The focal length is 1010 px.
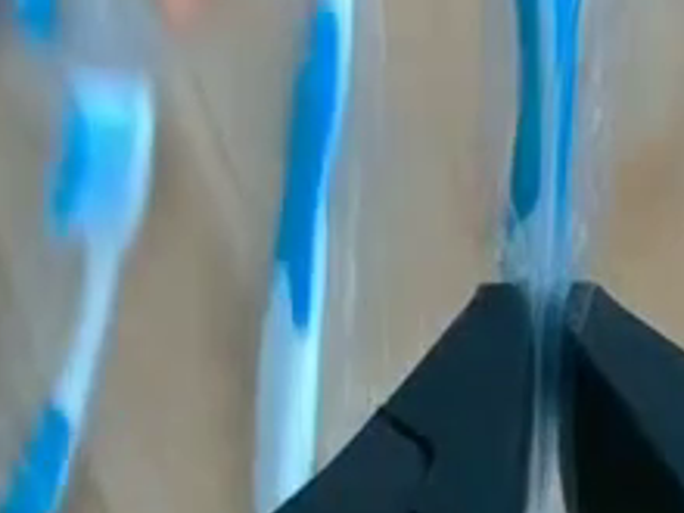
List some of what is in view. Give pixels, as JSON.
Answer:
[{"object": "toothbrush", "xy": [545, 265]}]

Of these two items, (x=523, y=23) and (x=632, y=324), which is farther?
(x=523, y=23)

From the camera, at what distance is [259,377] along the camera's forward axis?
206 millimetres

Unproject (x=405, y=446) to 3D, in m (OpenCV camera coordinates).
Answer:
(0.005, 0.013, 0.071)

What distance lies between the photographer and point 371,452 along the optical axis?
70 millimetres

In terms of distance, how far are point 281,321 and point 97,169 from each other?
46mm

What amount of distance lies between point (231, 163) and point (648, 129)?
0.083m

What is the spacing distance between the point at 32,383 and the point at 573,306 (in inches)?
5.66

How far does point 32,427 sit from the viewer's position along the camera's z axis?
8.41 inches

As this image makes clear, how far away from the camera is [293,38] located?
7.93 inches

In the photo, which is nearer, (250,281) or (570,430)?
(570,430)

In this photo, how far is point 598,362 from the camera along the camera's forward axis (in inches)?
3.34

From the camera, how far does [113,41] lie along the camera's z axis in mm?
206

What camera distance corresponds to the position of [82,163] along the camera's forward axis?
20.1 cm

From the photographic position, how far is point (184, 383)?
21.0cm

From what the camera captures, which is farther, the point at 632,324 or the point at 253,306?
the point at 253,306

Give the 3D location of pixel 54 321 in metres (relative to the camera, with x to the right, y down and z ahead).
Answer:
(-0.057, 0.012, 0.212)

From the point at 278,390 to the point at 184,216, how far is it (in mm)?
39
